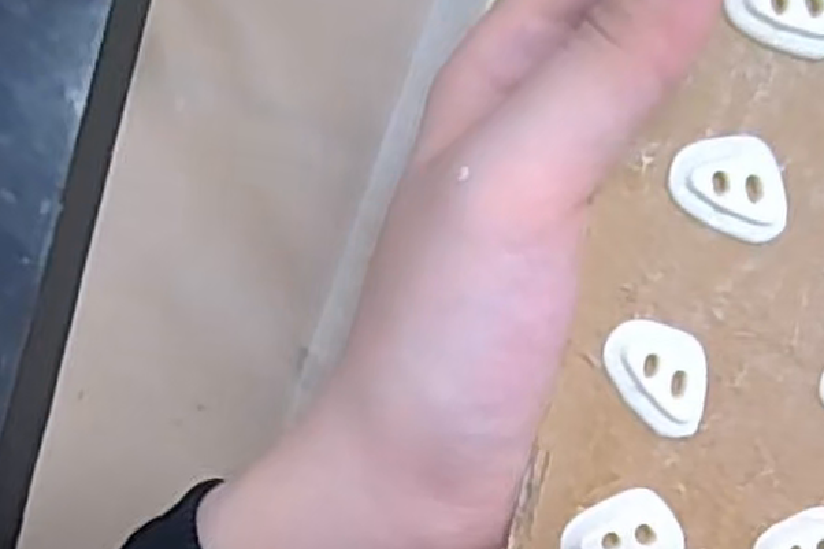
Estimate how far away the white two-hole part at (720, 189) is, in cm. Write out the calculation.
Endpoints: (667, 189), (785, 189)
Real span ≈ 2.1 cm
Span in the image = 785 - 667 = 118 px
Focal length ≈ 1100 px
Distance from the camera = focal length × real span / span in the image = 1100 × 2.1 / 118 = 19.6 cm
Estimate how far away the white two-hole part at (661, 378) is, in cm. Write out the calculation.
Endpoints: (659, 322), (659, 436)
Real span ≈ 2.1 cm
Span in the image = 436 - 322 = 114 px
Distance from the camera = focal length × real span / span in the image = 1100 × 2.1 / 114 = 20.3 cm
